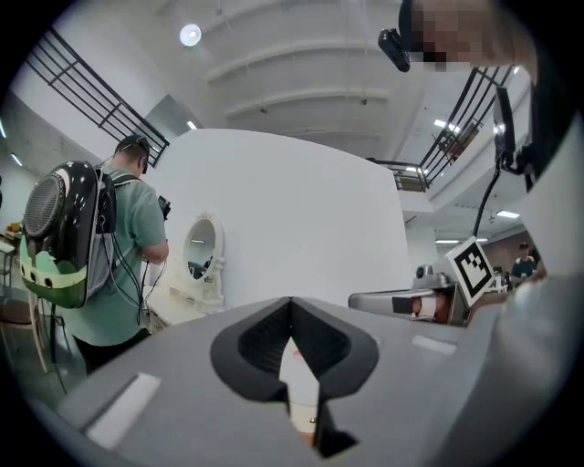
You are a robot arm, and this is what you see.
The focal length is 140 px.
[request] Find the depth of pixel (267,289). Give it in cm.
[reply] 94.3 centimeters
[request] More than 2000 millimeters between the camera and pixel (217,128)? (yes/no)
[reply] yes
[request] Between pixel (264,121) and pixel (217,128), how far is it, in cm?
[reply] 163.4 centimeters
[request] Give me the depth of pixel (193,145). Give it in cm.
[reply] 178.4 centimeters
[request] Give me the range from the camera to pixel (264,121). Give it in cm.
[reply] 406.7 centimeters
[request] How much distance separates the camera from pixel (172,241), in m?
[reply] 1.282 meters
